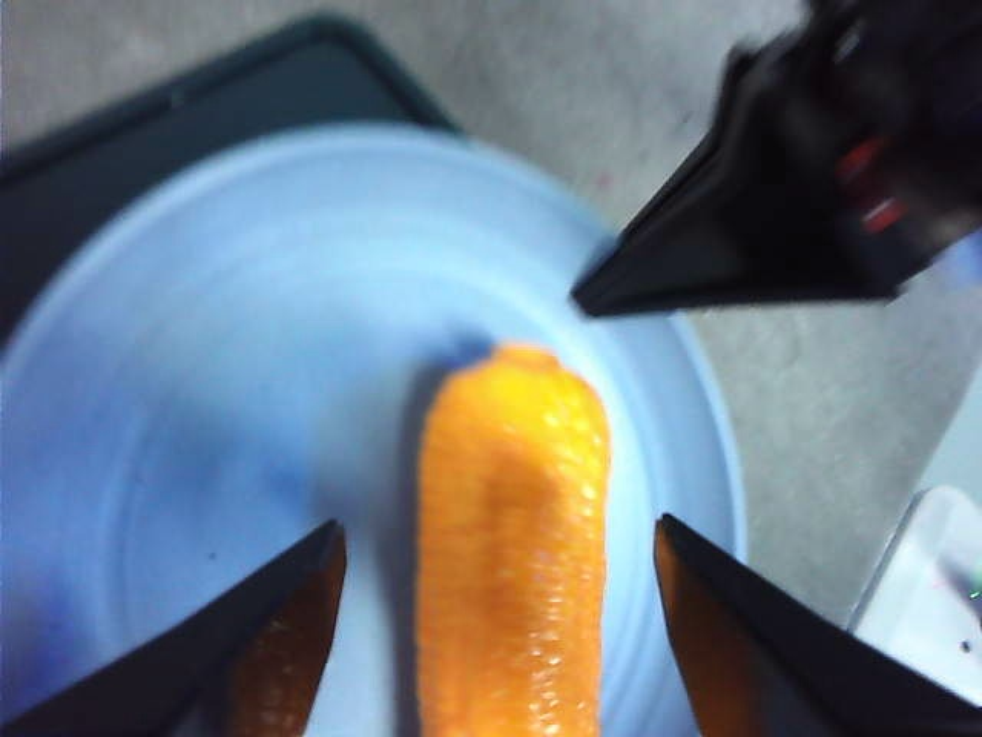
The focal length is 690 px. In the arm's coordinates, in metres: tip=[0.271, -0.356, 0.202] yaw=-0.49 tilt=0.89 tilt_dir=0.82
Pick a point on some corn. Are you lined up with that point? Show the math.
Corn: pixel (499, 502)
Going straight down, the gripper lands at: (372, 648)
Gap right in the picture ≈ 0.022 m
Gap up in the picture ≈ 0.030 m
Picture right, in the arm's axes = (cos(yaw), sin(yaw)) = (cos(-0.49), sin(-0.49)) = (0.882, -0.471)
Picture up, in the arm's axes = (-sin(yaw), cos(yaw)) = (0.471, 0.882)
Move = gap right × picture right + gap up × picture up = 0.022 × (0.882, -0.471) + 0.030 × (0.471, 0.882) = (0.034, 0.016) m
Target = tip + move = (0.271, -0.356) + (0.034, 0.016) = (0.305, -0.340) m
Length of the move = √(0.034² + 0.016²) = 0.038 m
Lined up (within 0.02 m)? 0.038 ≥ 0.02, so no
